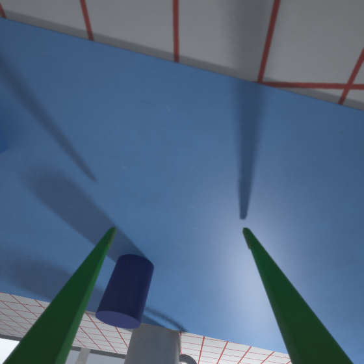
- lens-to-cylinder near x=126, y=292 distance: 156 mm
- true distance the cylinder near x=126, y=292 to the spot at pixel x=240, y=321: 170 mm
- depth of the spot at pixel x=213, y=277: 190 mm
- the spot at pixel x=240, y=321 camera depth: 247 mm
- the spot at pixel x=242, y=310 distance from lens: 227 mm
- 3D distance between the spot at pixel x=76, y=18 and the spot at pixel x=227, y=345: 418 mm
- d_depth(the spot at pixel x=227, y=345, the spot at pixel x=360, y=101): 230 mm
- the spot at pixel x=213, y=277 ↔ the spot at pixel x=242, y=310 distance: 76 mm
